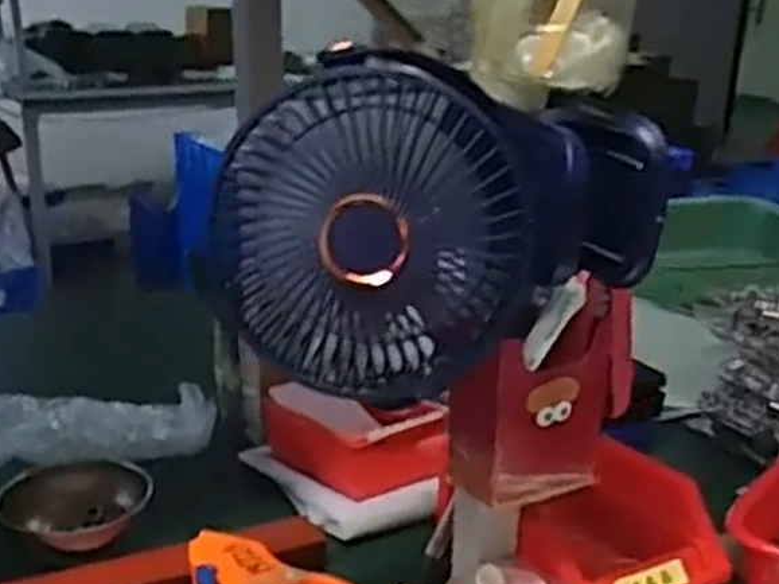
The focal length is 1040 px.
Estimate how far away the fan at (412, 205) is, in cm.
50.3
